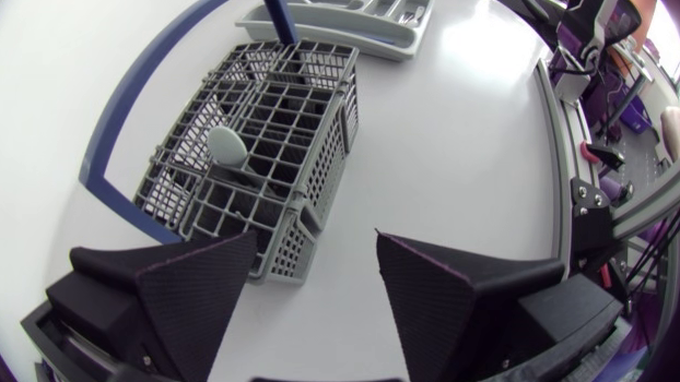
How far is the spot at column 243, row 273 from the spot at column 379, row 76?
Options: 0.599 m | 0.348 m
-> 0.348 m
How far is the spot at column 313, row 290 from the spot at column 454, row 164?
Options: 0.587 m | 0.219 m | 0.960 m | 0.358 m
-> 0.219 m
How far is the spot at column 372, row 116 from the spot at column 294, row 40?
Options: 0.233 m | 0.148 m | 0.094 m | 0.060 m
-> 0.148 m
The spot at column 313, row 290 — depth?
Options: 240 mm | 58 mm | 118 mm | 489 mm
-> 240 mm
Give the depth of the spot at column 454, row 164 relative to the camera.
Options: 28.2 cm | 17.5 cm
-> 28.2 cm
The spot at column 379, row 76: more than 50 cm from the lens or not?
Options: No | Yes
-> No
